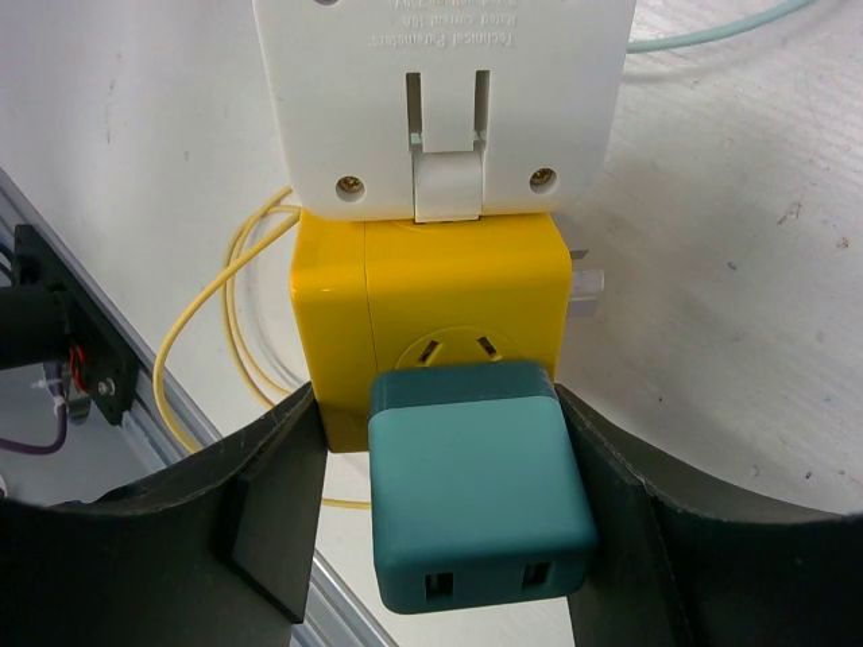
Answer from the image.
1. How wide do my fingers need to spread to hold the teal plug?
That'd be about 0.039 m.
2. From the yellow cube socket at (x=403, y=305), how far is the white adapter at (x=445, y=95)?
Roughly 0.040 m in a straight line.
